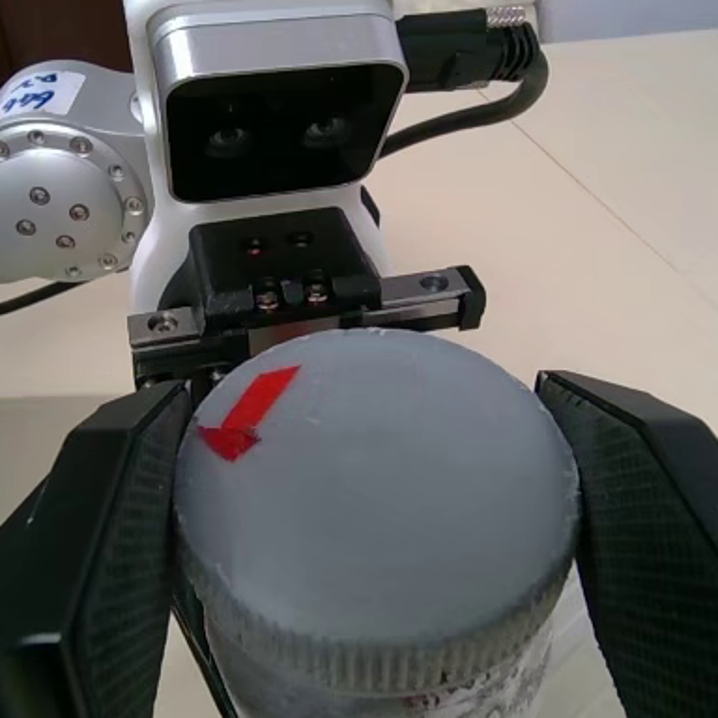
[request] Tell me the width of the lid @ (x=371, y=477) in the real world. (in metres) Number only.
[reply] 0.045
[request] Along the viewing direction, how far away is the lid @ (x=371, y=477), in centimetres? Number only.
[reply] 8.5
